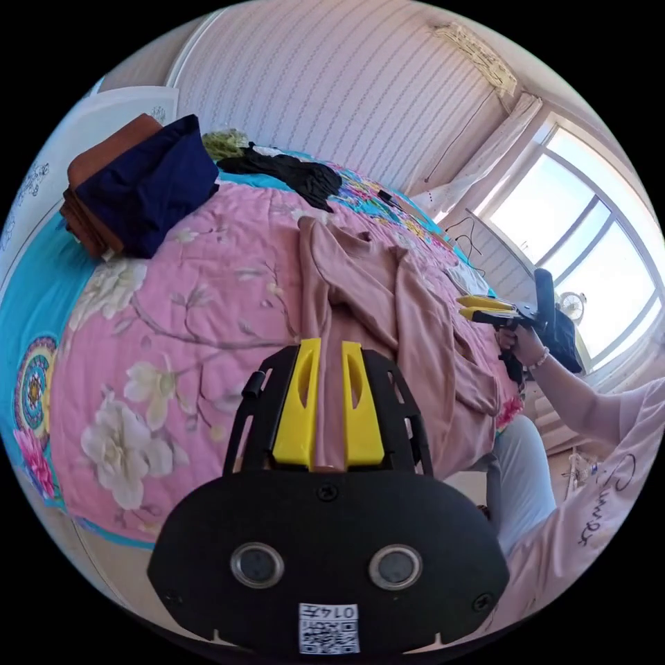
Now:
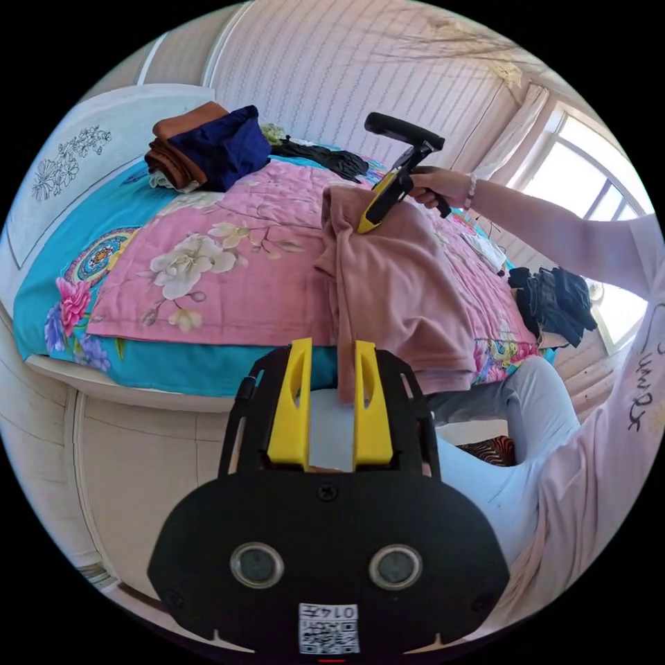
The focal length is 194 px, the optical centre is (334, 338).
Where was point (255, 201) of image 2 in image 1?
[186, 283]
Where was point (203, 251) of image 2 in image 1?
[128, 430]
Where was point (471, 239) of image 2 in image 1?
[455, 273]
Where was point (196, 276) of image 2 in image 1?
[136, 477]
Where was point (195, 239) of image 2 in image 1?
[113, 401]
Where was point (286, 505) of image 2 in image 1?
on the gripper
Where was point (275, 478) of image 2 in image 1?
on the gripper
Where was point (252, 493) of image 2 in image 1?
on the gripper
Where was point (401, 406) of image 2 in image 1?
on the gripper
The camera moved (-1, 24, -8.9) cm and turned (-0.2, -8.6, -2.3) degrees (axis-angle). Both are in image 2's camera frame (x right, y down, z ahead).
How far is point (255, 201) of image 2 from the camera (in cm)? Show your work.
Match in image 1: (186, 283)
Lens distortion: too large to triangulate
Depth ~ 39.0 cm
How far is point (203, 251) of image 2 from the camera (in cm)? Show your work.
Match in image 1: (128, 430)
Lens distortion: too large to triangulate
Depth ~ 25.4 cm
